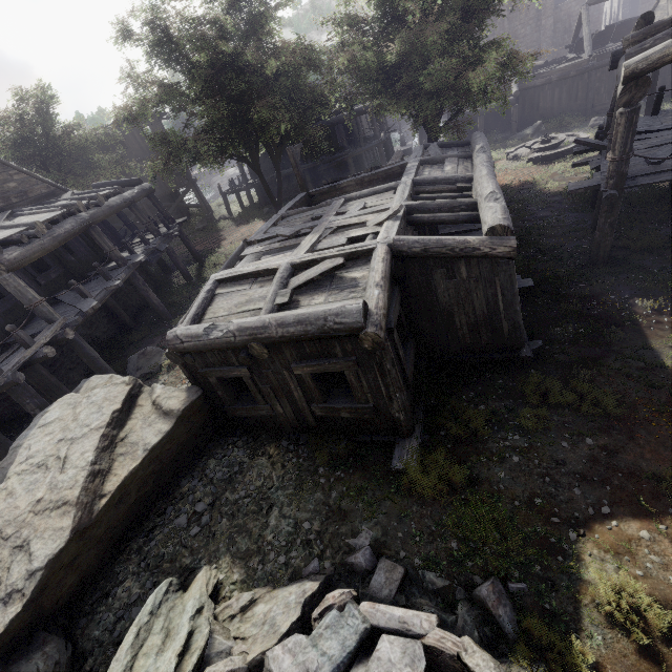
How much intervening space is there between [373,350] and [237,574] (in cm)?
440

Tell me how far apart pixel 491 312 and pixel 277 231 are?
6556 millimetres

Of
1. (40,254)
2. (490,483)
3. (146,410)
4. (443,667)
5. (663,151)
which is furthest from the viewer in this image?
(40,254)

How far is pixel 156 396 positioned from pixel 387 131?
27.3m

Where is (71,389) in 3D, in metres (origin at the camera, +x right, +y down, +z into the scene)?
(-9.52, 1.91, 12.11)

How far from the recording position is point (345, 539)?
18.5 feet

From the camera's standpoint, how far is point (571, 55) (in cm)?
2797

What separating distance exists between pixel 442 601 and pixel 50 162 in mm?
34031

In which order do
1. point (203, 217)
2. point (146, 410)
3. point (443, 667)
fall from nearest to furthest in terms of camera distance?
point (443, 667)
point (146, 410)
point (203, 217)

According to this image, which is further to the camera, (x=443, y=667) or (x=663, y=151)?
(x=663, y=151)

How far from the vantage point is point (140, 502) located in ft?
22.7

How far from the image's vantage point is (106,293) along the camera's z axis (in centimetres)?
1209

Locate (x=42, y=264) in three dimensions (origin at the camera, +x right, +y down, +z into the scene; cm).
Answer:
(-1133, -278, 1297)

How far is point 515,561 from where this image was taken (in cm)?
473

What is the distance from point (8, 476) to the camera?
21.5ft

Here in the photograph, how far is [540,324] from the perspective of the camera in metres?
8.59

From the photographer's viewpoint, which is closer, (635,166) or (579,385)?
(579,385)

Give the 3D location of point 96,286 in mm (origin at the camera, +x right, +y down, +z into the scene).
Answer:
(-8982, -1867, 12578)

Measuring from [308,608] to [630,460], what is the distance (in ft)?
18.1

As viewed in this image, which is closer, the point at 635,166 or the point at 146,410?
the point at 146,410

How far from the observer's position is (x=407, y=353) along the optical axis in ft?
23.6

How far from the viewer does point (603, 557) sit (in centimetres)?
457

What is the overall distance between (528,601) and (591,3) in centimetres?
3810
